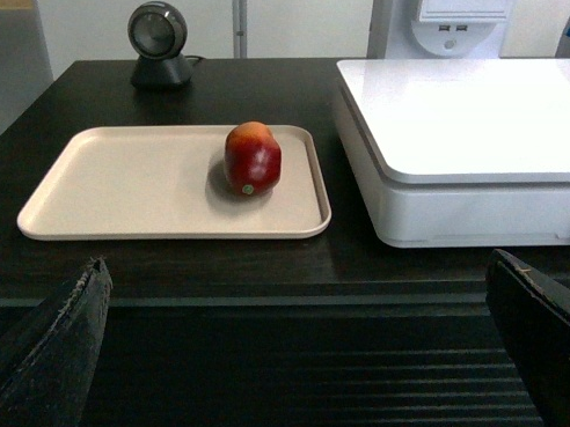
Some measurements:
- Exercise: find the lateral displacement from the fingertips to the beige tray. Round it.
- 16 cm to the left
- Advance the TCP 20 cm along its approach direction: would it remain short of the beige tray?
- yes
